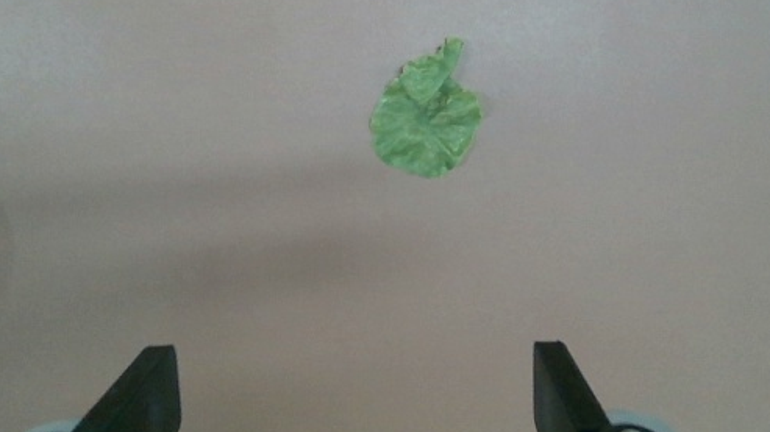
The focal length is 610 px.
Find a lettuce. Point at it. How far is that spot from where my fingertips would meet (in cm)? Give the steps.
Where the fingertips would meet: pixel (357, 351), depth ≈ 16.4 cm
Lettuce: pixel (425, 114), depth ≈ 61.3 cm
Forward = object depth − fingertip depth = 61.3 − 16.4 = 44.9 cm
Right of the fingertips ≈ 4.0 cm
Down from the fingertips ≈ -7.7 cm
Distance = √(forward² + right² + down²) = √(44.9² + 4.0² + (-7.7)²) = 45.7 cm
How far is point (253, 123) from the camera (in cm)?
61.9
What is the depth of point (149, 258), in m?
0.63
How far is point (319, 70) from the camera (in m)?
0.61
